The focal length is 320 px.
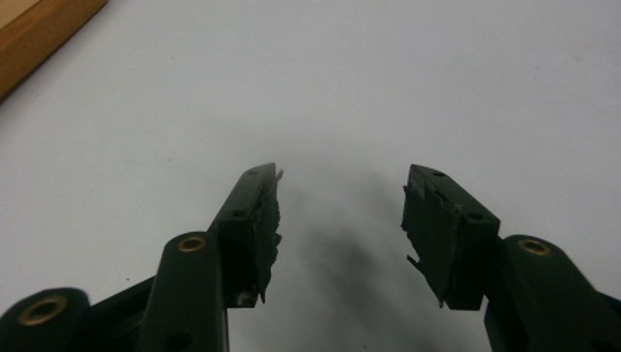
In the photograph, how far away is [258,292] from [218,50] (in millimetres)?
158

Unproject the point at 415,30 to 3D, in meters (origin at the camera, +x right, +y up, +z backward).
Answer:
(0.066, 0.092, -0.198)

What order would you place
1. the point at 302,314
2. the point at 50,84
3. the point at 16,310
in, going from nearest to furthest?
the point at 16,310 → the point at 302,314 → the point at 50,84

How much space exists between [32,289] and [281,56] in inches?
6.27

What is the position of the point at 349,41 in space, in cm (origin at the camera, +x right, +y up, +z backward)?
(2.4, 8.2, -19.3)

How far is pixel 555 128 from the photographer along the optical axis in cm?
16.2

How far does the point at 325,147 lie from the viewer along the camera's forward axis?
0.15 metres

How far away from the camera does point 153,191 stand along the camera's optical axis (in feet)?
0.47

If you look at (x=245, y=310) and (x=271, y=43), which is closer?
(x=245, y=310)

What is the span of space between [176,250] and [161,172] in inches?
3.68

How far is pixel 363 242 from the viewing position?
0.13 meters

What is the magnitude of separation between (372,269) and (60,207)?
0.455 feet

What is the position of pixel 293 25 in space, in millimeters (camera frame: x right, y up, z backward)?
(-10, 95, -200)

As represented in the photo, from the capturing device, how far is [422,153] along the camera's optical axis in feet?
0.50

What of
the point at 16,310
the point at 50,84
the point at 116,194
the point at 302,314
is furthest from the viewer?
the point at 50,84

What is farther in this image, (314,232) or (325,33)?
(325,33)

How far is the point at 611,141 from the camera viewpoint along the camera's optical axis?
0.518 feet

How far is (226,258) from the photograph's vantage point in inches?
2.90

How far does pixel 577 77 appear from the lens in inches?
7.11

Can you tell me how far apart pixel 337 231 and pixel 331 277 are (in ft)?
0.06

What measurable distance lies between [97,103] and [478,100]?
8.11 inches

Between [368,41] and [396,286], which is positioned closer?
[396,286]

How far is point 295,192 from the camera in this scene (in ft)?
0.47
